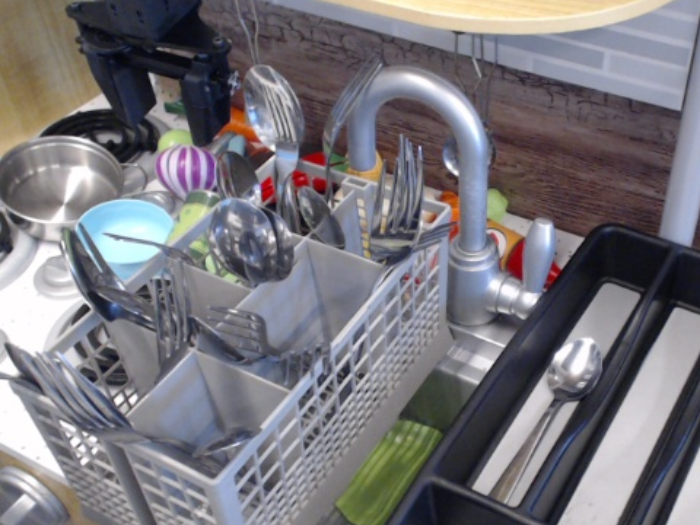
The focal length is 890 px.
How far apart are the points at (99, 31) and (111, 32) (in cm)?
2.3
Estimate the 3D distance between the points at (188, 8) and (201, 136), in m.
0.070
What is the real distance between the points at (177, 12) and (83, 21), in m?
0.054
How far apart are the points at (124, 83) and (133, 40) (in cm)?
4.9
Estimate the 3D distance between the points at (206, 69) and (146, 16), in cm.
3.9
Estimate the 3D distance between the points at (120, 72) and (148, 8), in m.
0.064
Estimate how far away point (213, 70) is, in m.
0.490
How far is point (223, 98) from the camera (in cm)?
51.7
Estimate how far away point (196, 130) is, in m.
0.512
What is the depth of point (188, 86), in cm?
48.5
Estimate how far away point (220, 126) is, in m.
0.529
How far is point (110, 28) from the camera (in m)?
0.482
